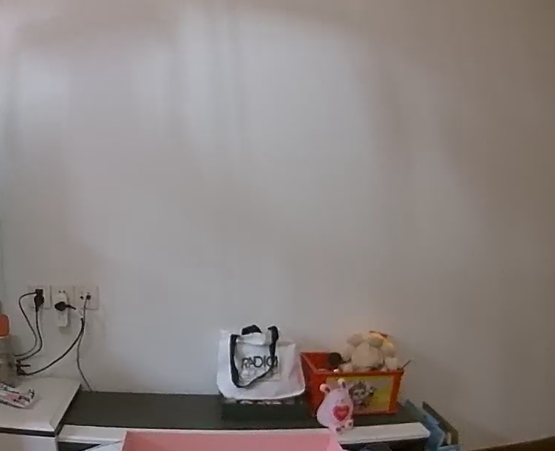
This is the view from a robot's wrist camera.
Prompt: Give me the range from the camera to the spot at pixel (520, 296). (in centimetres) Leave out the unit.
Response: 195.3

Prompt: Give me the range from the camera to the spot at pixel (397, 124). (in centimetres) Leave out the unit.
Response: 179.5

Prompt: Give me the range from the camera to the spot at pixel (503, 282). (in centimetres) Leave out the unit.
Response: 192.6

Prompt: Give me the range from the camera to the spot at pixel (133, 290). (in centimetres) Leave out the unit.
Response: 159.3

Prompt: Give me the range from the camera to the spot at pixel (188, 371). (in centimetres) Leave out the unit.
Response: 163.7

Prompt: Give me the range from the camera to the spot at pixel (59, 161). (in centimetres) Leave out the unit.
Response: 152.6

